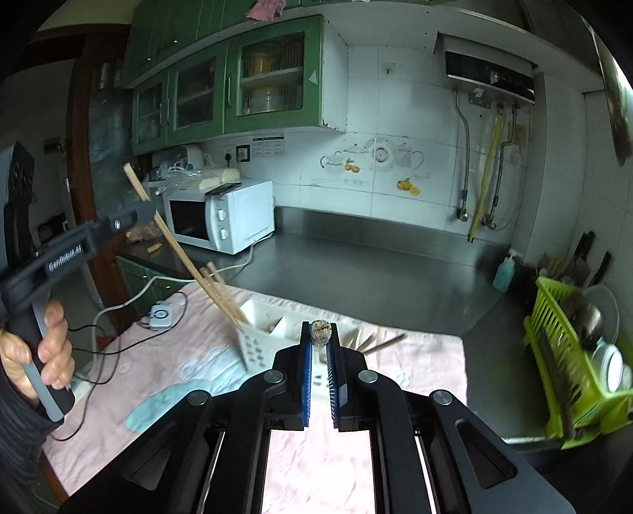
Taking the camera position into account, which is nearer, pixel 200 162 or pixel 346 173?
pixel 346 173

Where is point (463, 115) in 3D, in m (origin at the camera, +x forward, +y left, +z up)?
(0.673, -0.574, 0.598)

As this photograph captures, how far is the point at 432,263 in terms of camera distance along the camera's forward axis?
91.4 cm

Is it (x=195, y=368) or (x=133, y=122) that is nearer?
(x=195, y=368)

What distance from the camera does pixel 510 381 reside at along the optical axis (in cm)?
38.8

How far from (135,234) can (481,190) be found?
1.635 meters

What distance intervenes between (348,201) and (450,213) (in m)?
0.445

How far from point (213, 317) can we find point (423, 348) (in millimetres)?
512

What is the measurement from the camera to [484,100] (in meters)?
0.592

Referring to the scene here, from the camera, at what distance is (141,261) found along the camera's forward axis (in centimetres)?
90.5

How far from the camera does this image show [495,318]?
596mm

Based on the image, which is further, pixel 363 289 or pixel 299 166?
pixel 299 166

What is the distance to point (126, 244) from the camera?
1.036 meters

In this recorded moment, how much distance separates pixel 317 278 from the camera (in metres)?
0.786

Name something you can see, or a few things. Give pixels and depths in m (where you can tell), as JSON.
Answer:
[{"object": "pink cloth", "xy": [166, 380], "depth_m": 0.387}, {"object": "green dish rack", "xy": [574, 368]}, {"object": "holder", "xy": [259, 344], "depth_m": 0.363}, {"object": "white cable", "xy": [120, 306]}, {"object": "soap bottle", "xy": [505, 273], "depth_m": 0.707}, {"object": "white microwave", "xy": [222, 216], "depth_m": 0.834}]

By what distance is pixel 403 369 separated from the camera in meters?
0.443

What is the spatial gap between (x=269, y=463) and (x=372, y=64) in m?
1.244

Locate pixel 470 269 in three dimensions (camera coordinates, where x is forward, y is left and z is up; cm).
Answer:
(88.0, -65.1, -0.3)
